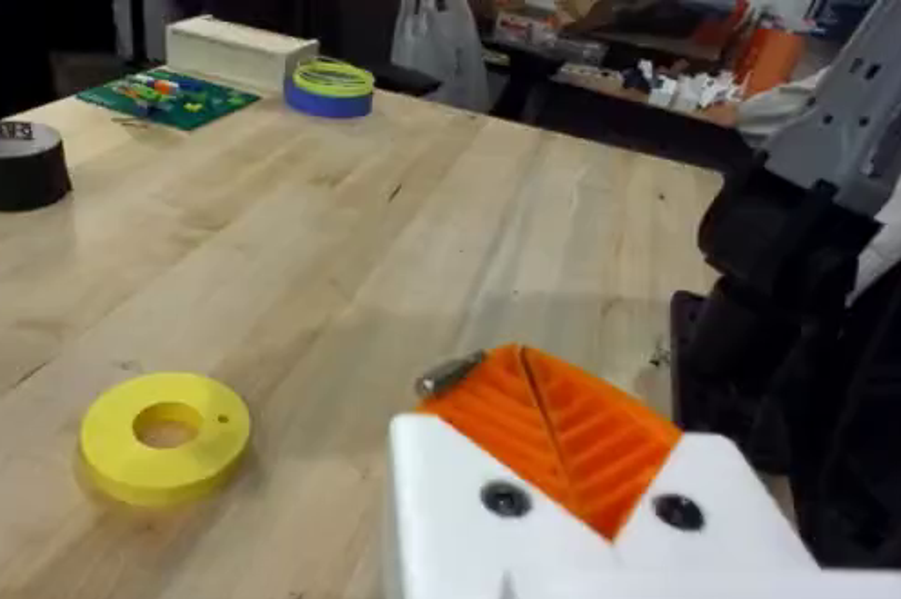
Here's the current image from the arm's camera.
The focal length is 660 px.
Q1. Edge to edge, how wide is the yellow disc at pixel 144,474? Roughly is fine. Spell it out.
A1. Nine centimetres

